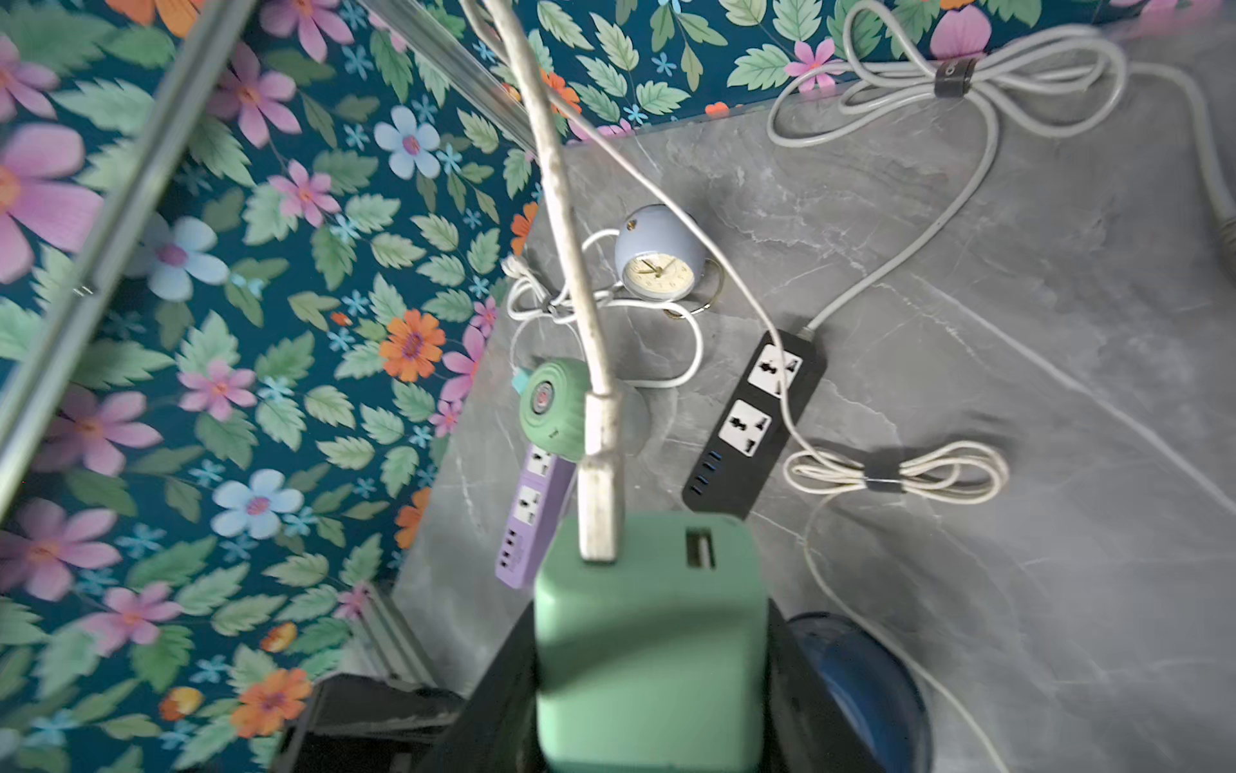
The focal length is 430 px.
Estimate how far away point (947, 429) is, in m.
0.296
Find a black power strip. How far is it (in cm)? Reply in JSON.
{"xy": [744, 446], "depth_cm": 34.7}
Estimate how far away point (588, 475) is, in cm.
7.3
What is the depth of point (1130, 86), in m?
0.286
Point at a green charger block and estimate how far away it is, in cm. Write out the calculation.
Location: (649, 626)
Edge pixels: (536, 642), (766, 642)
Span in pixels = 766 - 536 = 230 px
True span ≈ 3.8 cm
Distance = focal length * true span / span in pixels = 430 * 3.8 / 230 = 7.1 cm
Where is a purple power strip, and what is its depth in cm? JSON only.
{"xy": [547, 476], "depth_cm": 47.3}
